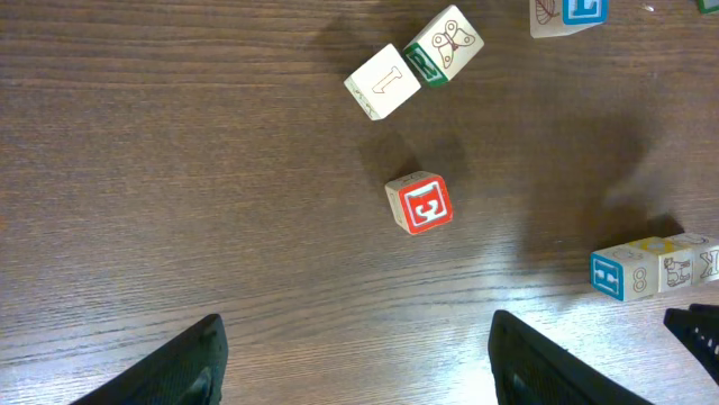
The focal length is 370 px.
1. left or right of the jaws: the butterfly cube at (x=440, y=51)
From what I can see, right.
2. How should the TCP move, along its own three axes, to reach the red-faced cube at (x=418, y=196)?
Move the gripper 3.6 centimeters right, 2.2 centimeters down and 13.0 centimeters forward.
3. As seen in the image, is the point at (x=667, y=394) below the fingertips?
Yes.
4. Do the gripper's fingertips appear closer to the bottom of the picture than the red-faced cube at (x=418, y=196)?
Yes.
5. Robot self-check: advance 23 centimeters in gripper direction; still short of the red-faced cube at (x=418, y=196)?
no
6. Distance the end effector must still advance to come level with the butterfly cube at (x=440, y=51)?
15.4 centimeters or so.
